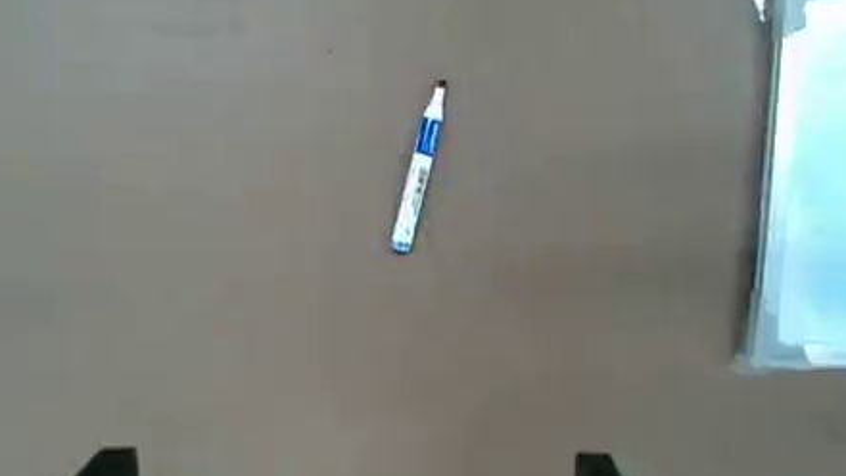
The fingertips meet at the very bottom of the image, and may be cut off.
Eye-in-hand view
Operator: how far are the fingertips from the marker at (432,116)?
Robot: 0.428 m
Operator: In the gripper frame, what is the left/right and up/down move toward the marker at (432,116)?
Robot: right by 0.025 m, then up by 0.078 m
